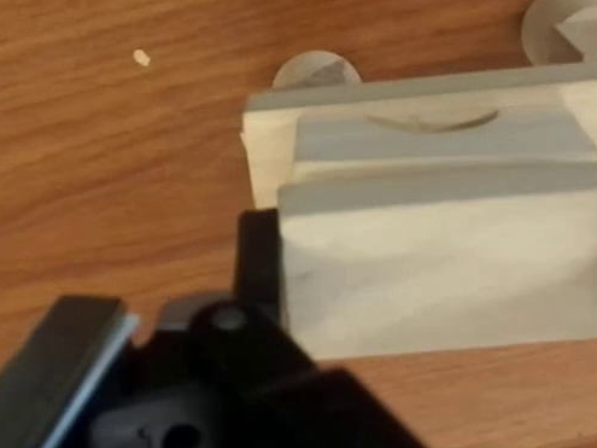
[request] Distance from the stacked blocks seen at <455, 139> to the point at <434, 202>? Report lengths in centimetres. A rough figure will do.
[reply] Somewhere around 3cm.
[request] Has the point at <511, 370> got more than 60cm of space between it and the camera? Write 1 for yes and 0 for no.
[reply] 0
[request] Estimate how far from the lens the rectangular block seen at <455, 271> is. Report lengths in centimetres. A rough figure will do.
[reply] Its depth is about 15cm.
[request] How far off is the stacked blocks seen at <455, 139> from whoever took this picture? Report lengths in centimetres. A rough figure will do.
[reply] That's 17cm.
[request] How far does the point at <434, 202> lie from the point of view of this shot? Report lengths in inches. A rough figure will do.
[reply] Around 6in.
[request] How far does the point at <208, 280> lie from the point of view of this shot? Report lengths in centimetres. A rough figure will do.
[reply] Close to 30cm.
